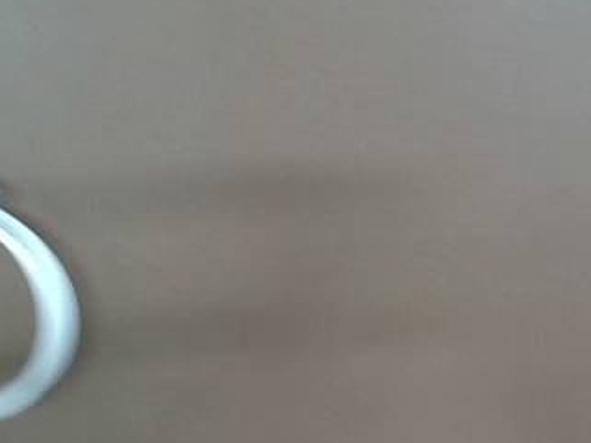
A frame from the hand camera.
Operator: How far away does the point at (299, 164) sit from the point where this was shot? Give it in millimetres. Tell me briefly.
Robot: Depth: 491 millimeters.
Operator: Has the point at (91, 301) got more than 1000 millimeters of space between it and the camera? (Y/N)
Robot: N.
Operator: Give me the depth of the point at (119, 17). Give it in millimetres. Tell me briefly.
Robot: Maybe 489 millimeters.
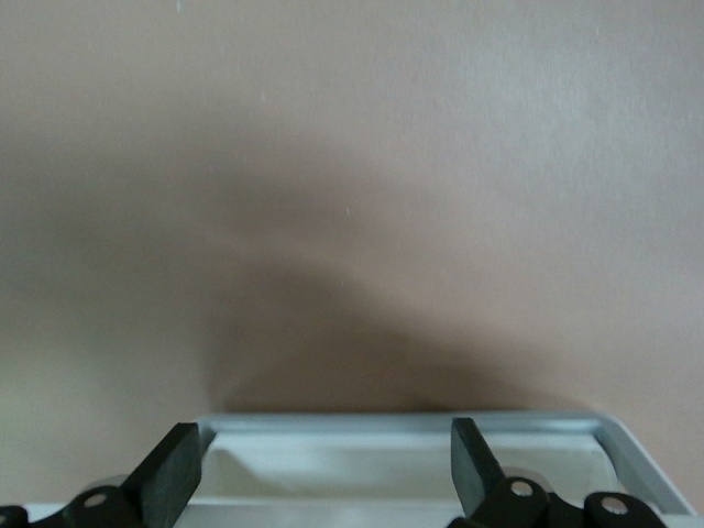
Operator: How far away does the point at (562, 319) sit from the point where this was shot? Give it in millimetres. Tell me briefly.
Robot: Depth: 258 millimeters.
Operator: Has the point at (402, 411) got more than 460 millimeters of space between it and the camera? (Y/N)
Robot: N.
Operator: Give me the depth of the point at (526, 455). Give it in millimetres. Tell me briefly.
Robot: Maybe 258 millimeters.
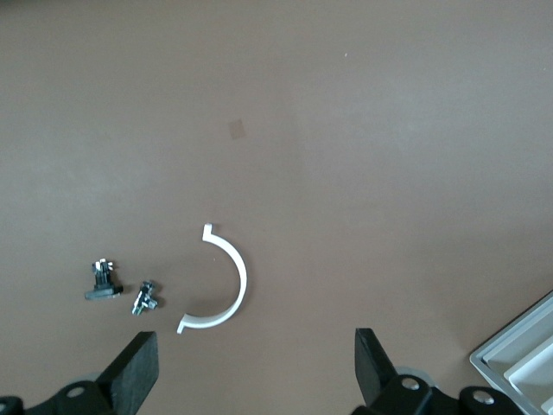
Operator: How far away does the point at (104, 160) sit from the point where this was shot? Give it in millimetres. Tell me briefly.
Robot: Depth: 569 millimeters.
Operator: Has the point at (453, 284) got more than 280 millimeters of space between it and the camera? (Y/N)
Robot: Y.
Operator: Give me the depth of the point at (321, 110). Give it in millimetres. Tell me briefly.
Robot: Maybe 552 millimeters.
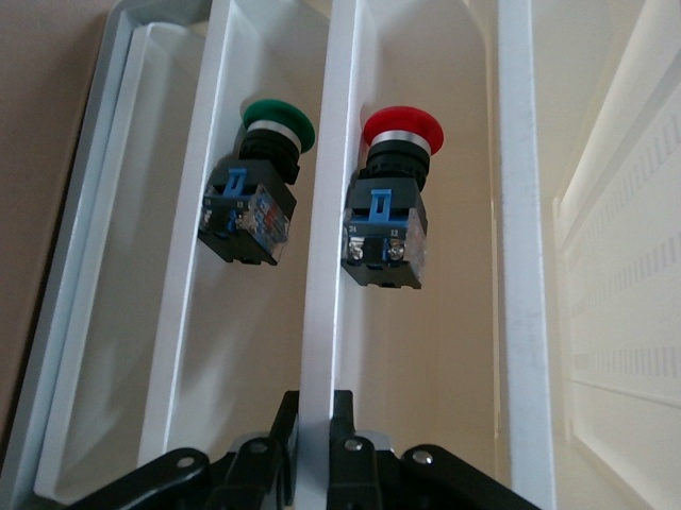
Operator: How far away does the point at (385, 33) sit from the point where this was shot? Give it in millimetres. Tell me briefly.
Robot: Depth: 217 millimeters.
Operator: Has the point at (379, 278) got more than 100 millimeters of space between it and the camera? (Y/N)
Robot: Y.
Operator: Give me the depth of the point at (26, 158). Give it in millimetres. Tell me briefly.
Robot: Maybe 196 millimeters.
